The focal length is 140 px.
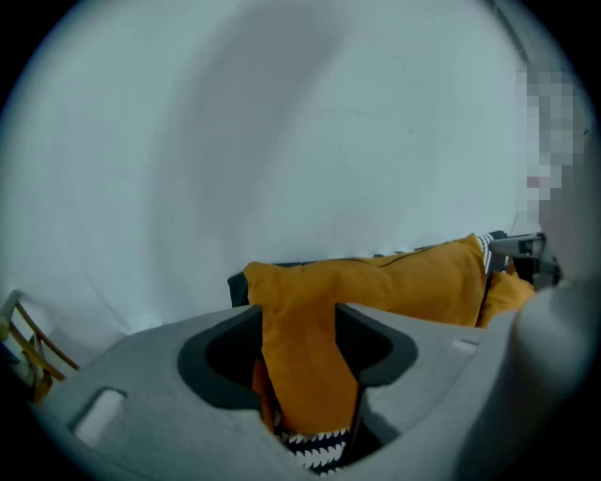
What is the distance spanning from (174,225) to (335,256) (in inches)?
13.79

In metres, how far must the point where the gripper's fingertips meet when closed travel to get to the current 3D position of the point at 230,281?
0.24

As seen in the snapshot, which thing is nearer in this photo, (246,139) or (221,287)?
(246,139)

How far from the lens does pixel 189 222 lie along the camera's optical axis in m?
0.24

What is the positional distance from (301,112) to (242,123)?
0.09 meters

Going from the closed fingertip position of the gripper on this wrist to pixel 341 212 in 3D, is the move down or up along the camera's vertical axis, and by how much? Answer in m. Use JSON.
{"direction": "up", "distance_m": 0.101}

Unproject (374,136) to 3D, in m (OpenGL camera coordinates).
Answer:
(0.134, 0.180, -0.204)

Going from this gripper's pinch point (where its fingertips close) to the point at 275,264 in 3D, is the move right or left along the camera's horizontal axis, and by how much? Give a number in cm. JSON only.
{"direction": "left", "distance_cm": 5.8}

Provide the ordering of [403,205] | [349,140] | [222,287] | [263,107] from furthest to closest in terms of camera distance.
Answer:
[222,287] → [403,205] → [349,140] → [263,107]

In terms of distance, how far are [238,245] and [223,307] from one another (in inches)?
8.29

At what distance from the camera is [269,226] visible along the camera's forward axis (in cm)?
25.9

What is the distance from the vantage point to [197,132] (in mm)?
171

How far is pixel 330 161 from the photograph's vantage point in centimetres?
21.9

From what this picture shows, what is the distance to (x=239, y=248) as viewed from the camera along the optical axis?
27.2cm

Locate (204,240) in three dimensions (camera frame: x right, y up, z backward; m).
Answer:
(-0.192, -0.005, -0.256)

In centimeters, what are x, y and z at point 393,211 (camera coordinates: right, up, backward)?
(20.6, 5.6, -27.3)

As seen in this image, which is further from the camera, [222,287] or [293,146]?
[222,287]

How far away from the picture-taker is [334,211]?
260mm

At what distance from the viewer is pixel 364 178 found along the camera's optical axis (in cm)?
23.7

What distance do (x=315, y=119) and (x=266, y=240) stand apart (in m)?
0.23

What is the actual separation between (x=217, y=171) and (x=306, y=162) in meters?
0.15

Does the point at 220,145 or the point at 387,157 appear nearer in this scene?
the point at 220,145

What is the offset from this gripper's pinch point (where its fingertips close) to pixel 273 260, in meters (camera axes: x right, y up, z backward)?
(-0.062, 0.005, -0.182)

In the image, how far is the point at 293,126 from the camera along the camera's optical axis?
0.19 metres

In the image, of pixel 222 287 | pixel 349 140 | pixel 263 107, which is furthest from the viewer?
pixel 222 287

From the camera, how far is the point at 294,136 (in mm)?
196

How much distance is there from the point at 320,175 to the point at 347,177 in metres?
0.05
